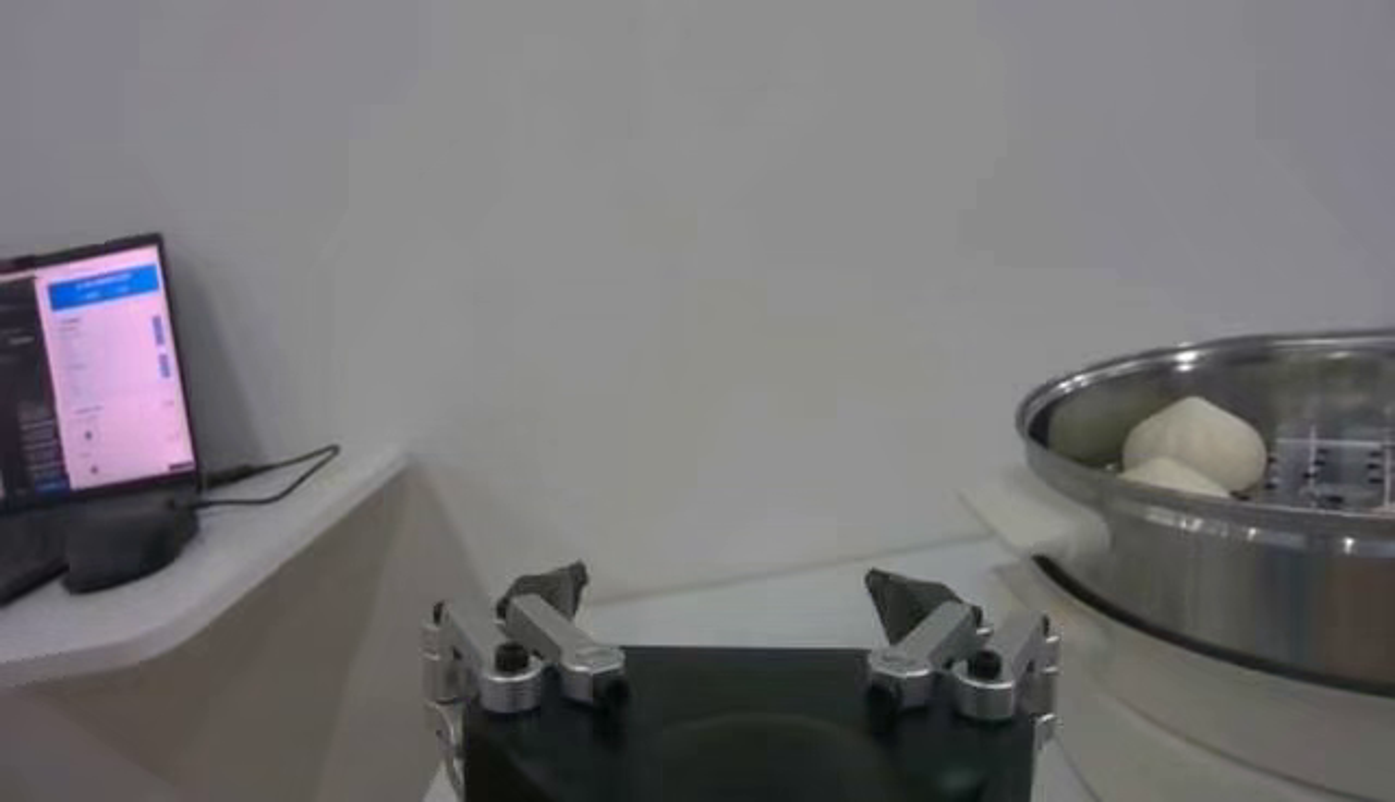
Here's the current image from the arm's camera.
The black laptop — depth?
I'd estimate 65.6 cm.
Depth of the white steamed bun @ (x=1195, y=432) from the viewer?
About 44.4 cm from the camera.
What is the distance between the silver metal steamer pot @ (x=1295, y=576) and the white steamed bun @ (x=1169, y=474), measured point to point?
Looks like 16.2 cm.
